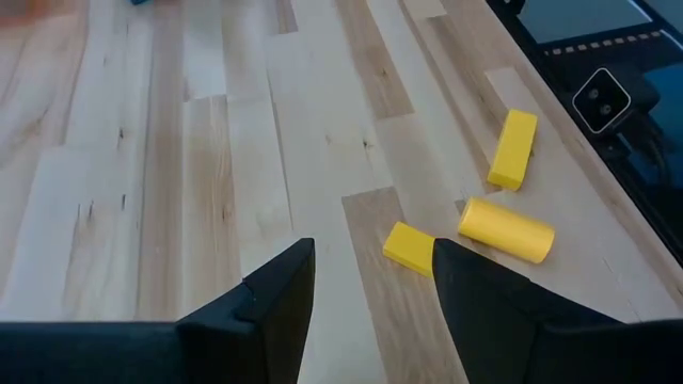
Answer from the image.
I'm about to grab the longer yellow bar. How wide is it? -> 27 millimeters
depth from camera for the longer yellow bar -> 289 millimeters
